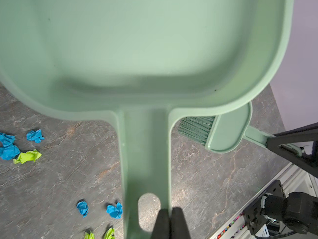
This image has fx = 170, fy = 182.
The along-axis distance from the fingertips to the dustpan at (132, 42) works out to 4.9 cm.
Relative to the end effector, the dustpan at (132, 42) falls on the left.
